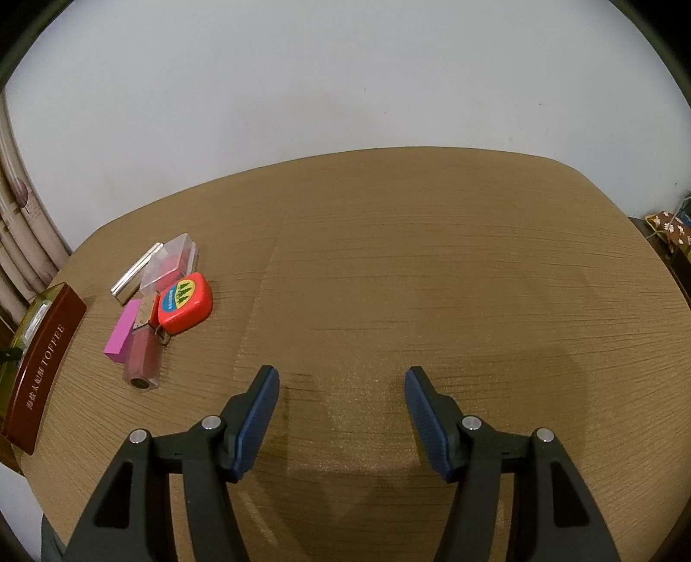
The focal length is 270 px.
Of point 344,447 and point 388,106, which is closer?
point 344,447

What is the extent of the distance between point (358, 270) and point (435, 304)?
0.054 meters

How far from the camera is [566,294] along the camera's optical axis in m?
0.126

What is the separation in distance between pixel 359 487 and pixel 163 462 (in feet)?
0.249

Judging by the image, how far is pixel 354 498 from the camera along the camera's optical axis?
0.087 m

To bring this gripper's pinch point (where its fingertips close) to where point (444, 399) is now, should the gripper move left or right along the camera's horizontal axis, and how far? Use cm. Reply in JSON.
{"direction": "right", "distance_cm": 3.5}

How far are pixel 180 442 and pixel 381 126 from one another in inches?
16.79

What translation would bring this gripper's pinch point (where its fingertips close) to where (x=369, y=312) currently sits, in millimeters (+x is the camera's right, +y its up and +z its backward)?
(14, 28, -18)

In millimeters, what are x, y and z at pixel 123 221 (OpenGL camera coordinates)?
(-479, 165, -425)

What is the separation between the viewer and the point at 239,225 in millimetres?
244

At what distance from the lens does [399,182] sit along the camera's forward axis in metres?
0.242

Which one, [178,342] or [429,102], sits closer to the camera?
[178,342]

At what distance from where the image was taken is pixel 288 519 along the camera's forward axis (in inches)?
3.24

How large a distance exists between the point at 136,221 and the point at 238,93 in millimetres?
298

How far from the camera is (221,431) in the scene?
0.068m

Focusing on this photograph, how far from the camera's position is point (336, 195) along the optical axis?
0.795ft

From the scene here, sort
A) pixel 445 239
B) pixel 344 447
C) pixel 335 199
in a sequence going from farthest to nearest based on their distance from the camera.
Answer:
pixel 335 199 → pixel 445 239 → pixel 344 447

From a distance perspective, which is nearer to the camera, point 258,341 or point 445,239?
point 258,341

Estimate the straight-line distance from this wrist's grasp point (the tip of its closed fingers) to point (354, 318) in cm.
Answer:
3.1

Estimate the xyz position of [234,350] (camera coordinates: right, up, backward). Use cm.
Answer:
(-6.3, -3.2, -14.6)

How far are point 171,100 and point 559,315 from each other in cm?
59.2

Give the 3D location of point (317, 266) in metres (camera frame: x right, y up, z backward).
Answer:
(-0.016, 0.020, -0.179)

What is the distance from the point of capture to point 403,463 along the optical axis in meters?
0.094

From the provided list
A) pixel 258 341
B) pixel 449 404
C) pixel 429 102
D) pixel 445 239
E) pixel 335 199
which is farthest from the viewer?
pixel 429 102

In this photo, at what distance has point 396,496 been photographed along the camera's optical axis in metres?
0.085

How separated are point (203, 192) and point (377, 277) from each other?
0.344m

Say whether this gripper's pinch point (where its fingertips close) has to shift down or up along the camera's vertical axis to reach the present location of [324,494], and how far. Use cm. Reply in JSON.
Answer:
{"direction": "down", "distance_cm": 4.7}
